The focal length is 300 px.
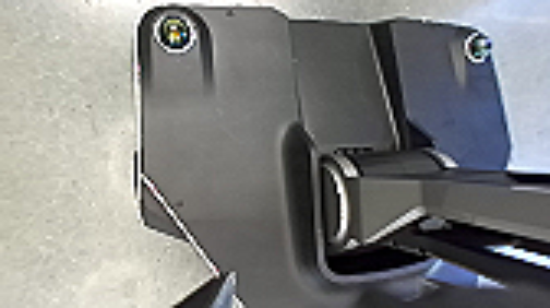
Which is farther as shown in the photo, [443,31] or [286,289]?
[443,31]

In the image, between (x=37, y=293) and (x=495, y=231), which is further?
(x=37, y=293)

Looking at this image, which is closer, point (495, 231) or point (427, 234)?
point (495, 231)

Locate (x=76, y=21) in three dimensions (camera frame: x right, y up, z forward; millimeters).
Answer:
(-431, 289, 646)

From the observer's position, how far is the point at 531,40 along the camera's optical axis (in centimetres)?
104.4

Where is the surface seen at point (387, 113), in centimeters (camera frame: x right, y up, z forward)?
(20.4, 7.4, 53.7)

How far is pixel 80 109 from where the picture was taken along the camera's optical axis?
0.649 m

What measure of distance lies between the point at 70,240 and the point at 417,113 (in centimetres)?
75.5

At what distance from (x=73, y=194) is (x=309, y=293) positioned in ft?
1.813

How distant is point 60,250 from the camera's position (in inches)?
25.33

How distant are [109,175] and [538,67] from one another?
1405mm

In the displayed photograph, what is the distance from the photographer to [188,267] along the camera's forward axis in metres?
0.707

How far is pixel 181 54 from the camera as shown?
42.4 centimetres

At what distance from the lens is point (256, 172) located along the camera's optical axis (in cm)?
42.2

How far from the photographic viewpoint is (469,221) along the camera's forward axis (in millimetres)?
253

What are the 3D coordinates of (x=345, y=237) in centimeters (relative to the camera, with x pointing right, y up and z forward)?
(8.9, -10.5, 37.5)

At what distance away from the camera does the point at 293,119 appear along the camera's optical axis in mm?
449

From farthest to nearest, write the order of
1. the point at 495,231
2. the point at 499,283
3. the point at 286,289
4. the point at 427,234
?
1. the point at 286,289
2. the point at 427,234
3. the point at 495,231
4. the point at 499,283

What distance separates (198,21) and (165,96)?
0.122 meters

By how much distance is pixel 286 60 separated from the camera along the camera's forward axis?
46.4 cm

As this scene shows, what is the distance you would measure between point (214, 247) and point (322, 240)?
14.5 centimetres

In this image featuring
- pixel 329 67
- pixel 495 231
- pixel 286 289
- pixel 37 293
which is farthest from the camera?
pixel 37 293

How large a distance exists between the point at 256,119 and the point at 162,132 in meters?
0.133
